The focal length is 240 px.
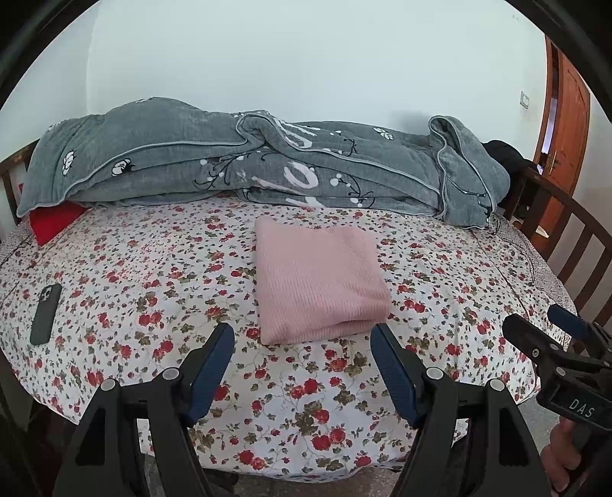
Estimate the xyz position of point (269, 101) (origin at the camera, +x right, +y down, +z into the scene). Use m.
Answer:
(-0.122, -0.621, 0.727)

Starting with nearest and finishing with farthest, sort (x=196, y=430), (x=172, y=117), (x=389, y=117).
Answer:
(x=196, y=430) → (x=172, y=117) → (x=389, y=117)

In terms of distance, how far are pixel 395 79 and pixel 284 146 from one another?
1.991 ft

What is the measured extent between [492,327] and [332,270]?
12.83 inches

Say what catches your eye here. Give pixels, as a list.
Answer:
- white wall (306, 57)

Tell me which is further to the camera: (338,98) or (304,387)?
(338,98)

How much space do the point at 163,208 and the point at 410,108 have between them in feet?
3.283

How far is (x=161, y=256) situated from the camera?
41.2 cm

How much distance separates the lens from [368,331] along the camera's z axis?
31.9 centimetres

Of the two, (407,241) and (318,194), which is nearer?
(407,241)

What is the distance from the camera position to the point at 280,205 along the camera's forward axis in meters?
0.621

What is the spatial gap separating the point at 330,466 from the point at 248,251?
394 millimetres

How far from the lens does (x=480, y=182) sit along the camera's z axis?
0.568 m

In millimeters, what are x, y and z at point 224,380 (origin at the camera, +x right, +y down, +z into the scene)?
(-96, 142, 256)

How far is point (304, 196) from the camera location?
24.45 inches

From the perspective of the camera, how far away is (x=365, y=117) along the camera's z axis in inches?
30.87

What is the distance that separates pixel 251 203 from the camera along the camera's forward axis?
619 millimetres

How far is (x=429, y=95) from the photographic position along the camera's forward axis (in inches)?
27.65
